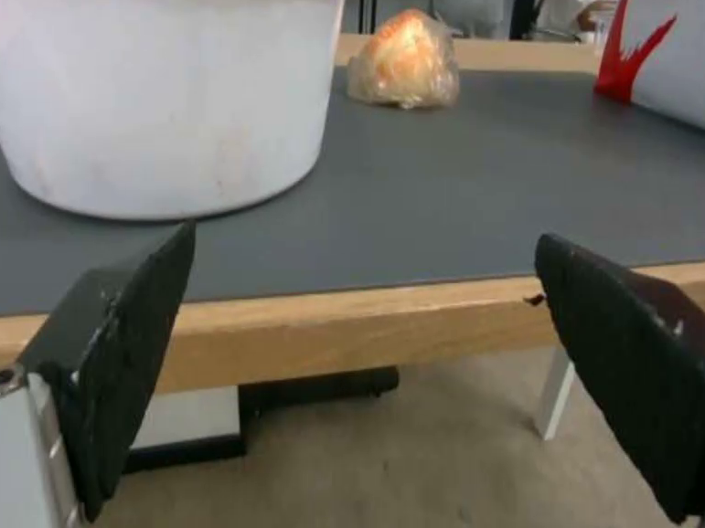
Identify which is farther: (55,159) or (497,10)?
(497,10)

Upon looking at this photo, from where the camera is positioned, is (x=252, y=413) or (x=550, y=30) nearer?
(x=252, y=413)

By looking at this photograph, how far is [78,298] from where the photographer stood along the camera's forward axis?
8.9cm

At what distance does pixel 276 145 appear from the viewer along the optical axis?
0.245 m

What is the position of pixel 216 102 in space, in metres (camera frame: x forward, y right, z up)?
(0.208, -0.066, 0.059)

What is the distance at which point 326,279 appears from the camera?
0.212 m

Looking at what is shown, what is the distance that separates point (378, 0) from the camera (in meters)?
2.736

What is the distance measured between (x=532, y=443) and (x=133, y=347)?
1266mm

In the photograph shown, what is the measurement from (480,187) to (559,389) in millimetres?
1023

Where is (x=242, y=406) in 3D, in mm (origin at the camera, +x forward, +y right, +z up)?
(1120, -280, -271)

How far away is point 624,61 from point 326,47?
1.289 feet

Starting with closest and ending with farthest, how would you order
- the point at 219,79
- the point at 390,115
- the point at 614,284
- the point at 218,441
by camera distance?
the point at 614,284
the point at 219,79
the point at 390,115
the point at 218,441

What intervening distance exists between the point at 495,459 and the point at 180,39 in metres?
1.142

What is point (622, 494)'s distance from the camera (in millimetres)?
1113

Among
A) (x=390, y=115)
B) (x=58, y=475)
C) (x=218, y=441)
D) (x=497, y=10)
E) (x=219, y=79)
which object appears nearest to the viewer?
(x=58, y=475)

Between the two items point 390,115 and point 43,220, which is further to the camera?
point 390,115

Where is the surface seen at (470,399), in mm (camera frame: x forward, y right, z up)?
(1292, 336, -290)

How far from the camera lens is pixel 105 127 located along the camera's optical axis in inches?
7.79

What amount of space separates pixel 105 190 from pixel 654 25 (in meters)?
0.495

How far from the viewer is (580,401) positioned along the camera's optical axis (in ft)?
4.359

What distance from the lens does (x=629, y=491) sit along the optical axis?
3.676ft

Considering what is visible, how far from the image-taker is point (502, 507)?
3.455 ft

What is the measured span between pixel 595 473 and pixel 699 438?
1259 mm
